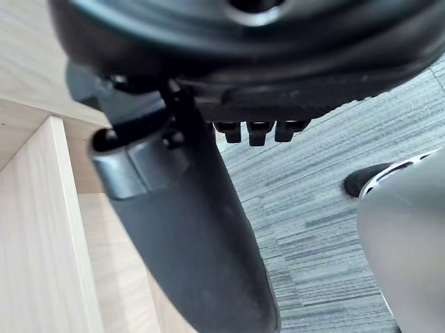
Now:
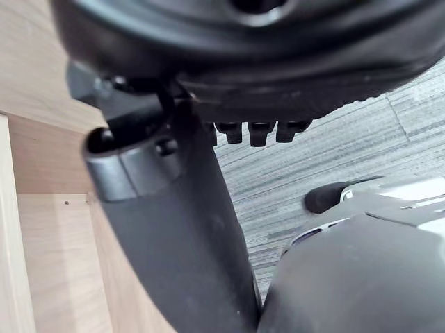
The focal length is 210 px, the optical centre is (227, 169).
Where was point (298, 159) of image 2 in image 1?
[334, 143]
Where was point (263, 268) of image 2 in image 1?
[302, 257]
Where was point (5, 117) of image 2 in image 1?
[60, 119]
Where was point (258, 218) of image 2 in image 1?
[293, 207]
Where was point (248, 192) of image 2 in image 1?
[281, 181]
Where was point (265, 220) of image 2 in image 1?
[302, 208]
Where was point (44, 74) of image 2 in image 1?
hidden
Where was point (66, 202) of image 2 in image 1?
hidden
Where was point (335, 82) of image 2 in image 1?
on the gripper
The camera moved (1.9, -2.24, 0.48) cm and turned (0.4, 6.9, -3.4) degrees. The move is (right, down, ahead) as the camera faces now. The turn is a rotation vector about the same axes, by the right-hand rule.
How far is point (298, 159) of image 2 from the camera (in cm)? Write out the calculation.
Same point in image 1: (334, 143)
Lens distortion: small
Corrected for the turn = (334, 143) rotated by (-0.4, -6.9, 3.4) degrees = (305, 151)
Shift in y = 151 - 159 = -8 px, too small to triangulate
Depth ≈ 58.4 cm
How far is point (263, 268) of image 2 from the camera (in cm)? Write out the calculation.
Same point in image 1: (302, 257)
Lens distortion: small
Corrected for the turn = (302, 257) rotated by (-0.4, -6.9, 3.4) degrees = (270, 259)
Shift in y = 259 - 268 = -9 px, too small to triangulate
Depth ≈ 59.2 cm
